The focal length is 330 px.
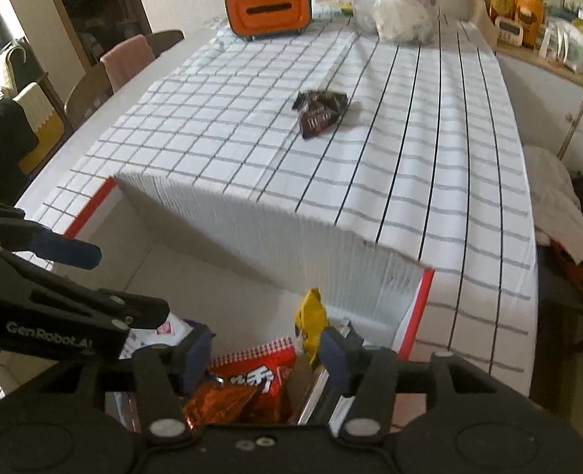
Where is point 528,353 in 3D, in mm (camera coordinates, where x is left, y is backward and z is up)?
(-229, -241, -106)

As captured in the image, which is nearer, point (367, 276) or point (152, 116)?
point (367, 276)

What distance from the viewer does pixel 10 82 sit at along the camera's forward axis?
1278 millimetres

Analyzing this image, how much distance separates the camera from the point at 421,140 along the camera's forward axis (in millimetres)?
418

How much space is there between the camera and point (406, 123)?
443 millimetres

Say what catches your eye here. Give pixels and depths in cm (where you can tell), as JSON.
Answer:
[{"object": "orange foil bag", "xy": [219, 402], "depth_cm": 19.0}, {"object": "clear plastic bag", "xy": [397, 3]}, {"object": "orange tissue box", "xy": [268, 7], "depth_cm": 61.0}, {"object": "sideboard", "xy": [561, 78]}, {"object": "red packet", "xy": [259, 371], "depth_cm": 23.5}, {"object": "yellow packet", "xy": [311, 318], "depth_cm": 23.7}]

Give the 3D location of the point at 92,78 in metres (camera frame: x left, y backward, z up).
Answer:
(0.523, -0.699, 0.440)

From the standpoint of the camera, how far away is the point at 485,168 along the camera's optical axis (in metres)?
0.38

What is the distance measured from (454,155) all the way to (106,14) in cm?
357.2

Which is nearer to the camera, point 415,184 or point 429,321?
point 429,321

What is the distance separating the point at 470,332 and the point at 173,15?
1436 mm

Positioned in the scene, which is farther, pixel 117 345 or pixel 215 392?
pixel 215 392

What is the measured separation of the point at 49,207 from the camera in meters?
0.42

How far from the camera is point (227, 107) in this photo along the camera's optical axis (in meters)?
0.51

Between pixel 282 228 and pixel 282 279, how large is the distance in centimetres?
7.1

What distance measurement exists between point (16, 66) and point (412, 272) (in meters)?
2.28

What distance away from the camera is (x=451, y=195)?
0.36 meters

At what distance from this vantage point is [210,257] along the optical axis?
31.5 centimetres
